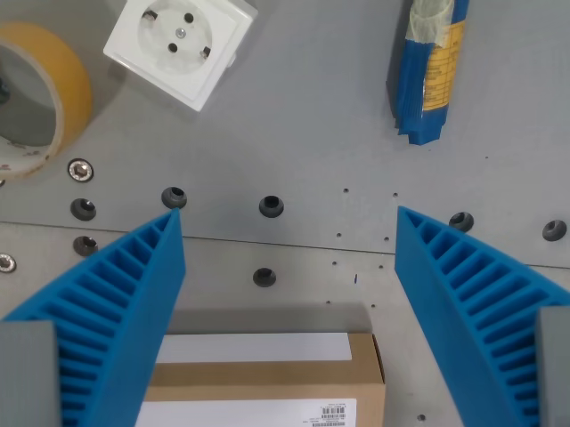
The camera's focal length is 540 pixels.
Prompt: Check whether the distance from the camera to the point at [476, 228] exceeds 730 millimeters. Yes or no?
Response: no

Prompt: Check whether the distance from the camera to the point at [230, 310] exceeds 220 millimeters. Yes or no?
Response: yes

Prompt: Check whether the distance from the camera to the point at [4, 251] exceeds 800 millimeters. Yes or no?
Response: no

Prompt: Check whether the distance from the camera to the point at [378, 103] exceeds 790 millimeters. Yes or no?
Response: no

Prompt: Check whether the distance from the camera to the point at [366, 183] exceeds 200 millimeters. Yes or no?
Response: yes

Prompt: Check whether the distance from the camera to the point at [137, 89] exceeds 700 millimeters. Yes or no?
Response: no

